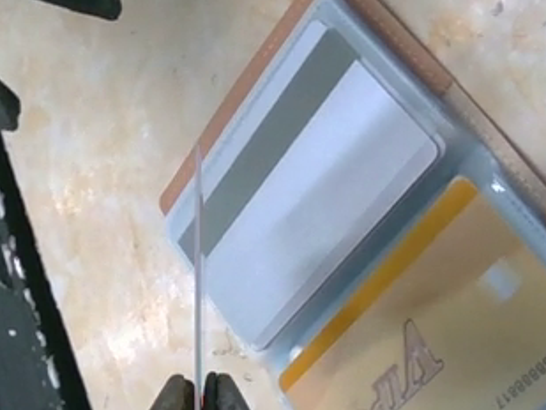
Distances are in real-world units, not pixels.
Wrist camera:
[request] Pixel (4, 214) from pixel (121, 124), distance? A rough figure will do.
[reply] approximately 0.10 meters
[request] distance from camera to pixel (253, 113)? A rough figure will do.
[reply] approximately 0.23 meters
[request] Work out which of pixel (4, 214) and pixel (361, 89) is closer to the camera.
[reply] pixel (361, 89)
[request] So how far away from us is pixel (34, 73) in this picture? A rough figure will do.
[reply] approximately 0.35 meters
